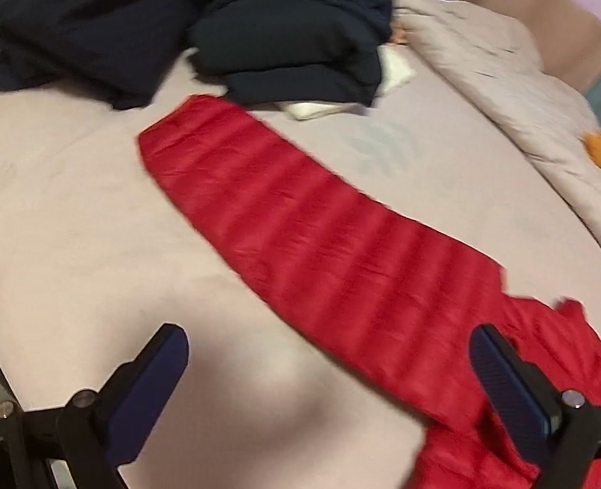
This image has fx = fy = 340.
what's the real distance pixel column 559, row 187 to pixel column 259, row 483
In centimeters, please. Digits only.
74.0
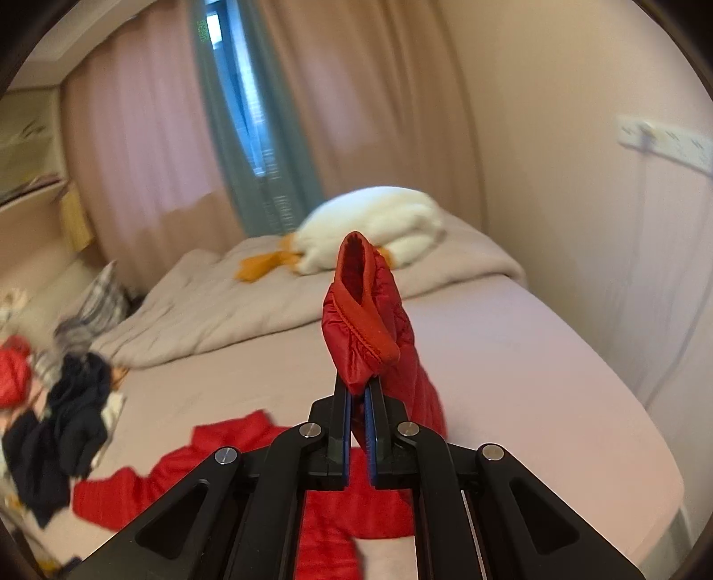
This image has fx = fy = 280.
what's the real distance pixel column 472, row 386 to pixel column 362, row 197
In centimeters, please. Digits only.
62.4
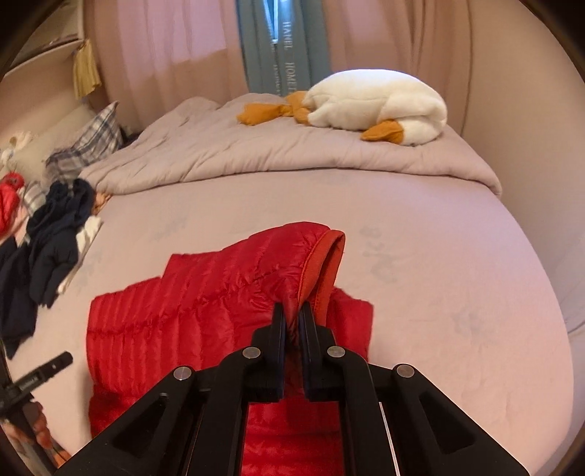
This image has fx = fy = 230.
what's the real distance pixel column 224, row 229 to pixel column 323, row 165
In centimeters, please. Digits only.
31.7
